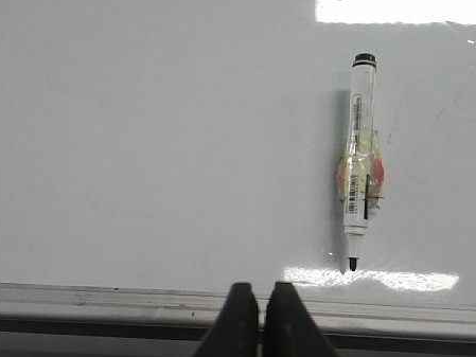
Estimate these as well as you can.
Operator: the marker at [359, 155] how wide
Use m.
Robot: Somewhere near 0.016m.
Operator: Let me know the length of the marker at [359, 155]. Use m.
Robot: Roughly 0.136m at its longest.
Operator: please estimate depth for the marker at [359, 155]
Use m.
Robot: It's roughly 0.320m from the lens.
